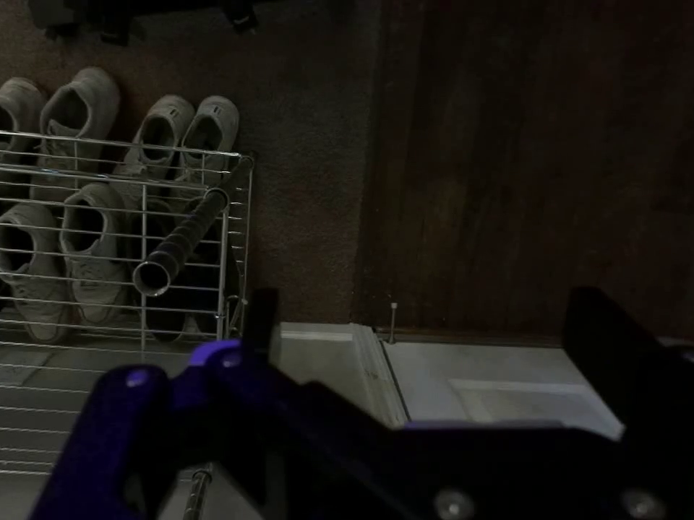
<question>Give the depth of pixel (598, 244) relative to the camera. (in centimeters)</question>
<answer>130.2 centimeters.</answer>
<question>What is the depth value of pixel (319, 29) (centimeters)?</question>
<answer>108.6 centimeters.</answer>
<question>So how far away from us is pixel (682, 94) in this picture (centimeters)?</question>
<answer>119.9 centimeters.</answer>
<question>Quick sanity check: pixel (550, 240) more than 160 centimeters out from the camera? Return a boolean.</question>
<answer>False</answer>
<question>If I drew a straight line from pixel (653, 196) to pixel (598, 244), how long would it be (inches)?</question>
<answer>6.4 inches.</answer>
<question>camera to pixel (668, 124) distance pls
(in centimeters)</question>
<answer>121.8 centimeters.</answer>
